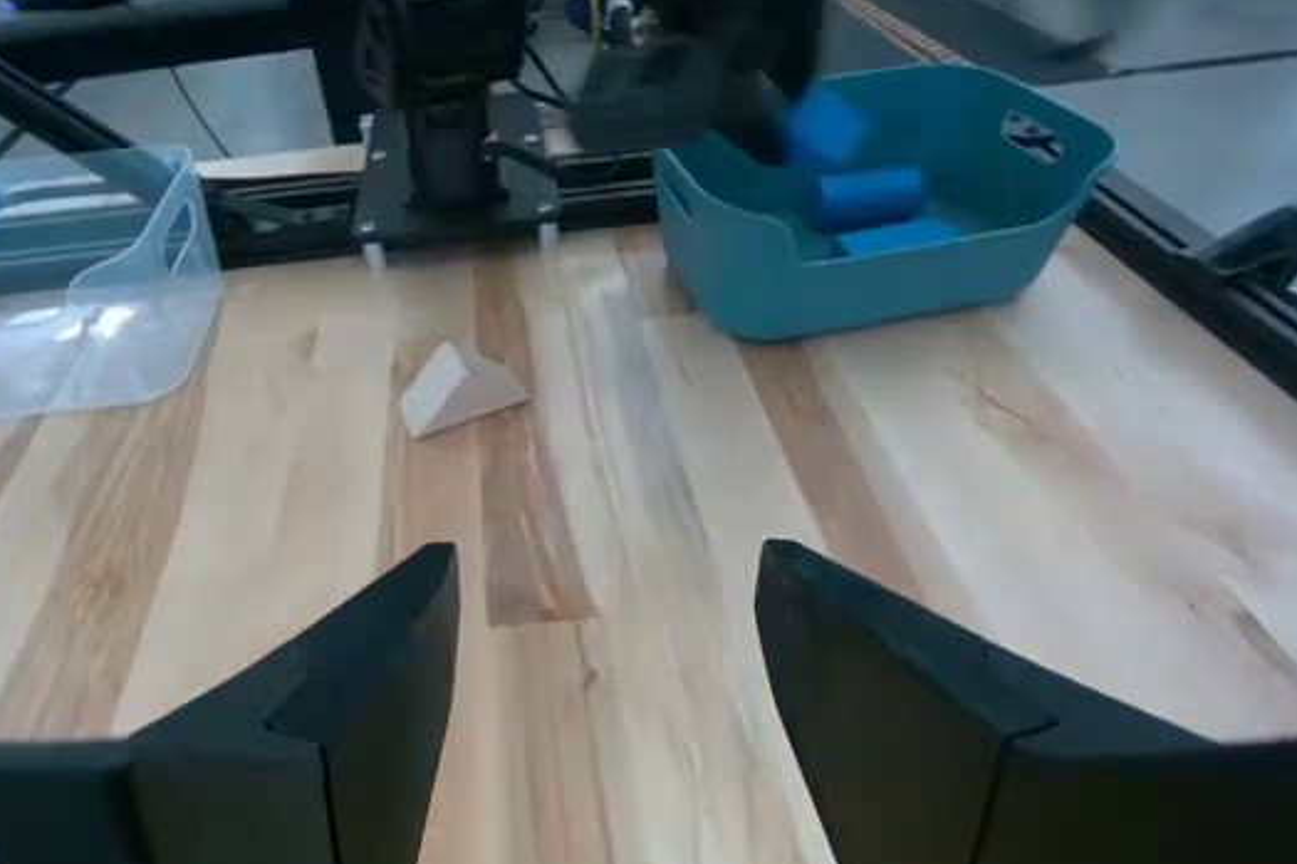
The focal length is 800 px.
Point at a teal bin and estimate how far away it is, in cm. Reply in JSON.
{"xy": [1011, 152], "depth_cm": 43.6}
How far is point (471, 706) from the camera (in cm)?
26.9
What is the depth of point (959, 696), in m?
0.064
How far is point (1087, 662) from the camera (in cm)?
25.9
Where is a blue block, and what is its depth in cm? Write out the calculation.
Location: (874, 199)
Endpoints: (817, 206), (925, 193)
Span in the image = sqrt((925 - 817)^2 + (206 - 193)^2) = 109 px
Physical span ≈ 6.6 cm
Distance = focal length * physical span / span in the image = 800 * 6.6 / 109 = 48.4 cm
